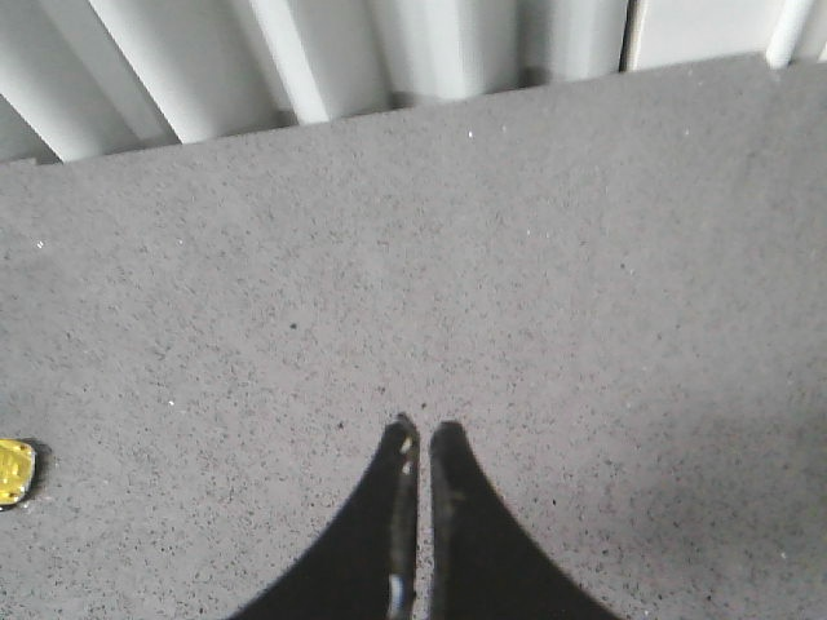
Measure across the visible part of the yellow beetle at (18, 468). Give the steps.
True size ≈ 4.3 cm
Opposite edges: (18, 441), (18, 503)
Apparent size = 503 - 441 = 62 px
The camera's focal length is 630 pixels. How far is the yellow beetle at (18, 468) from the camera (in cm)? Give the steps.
Depth = focal length * true size / apparent size = 630 * 4.3 / 62 = 43.7 cm
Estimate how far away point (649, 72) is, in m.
0.562
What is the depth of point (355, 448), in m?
0.432
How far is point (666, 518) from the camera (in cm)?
38.0
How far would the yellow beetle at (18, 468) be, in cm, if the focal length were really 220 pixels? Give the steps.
Depth = focal length * true size / apparent size = 220 * 4.3 / 62 = 15.3 cm
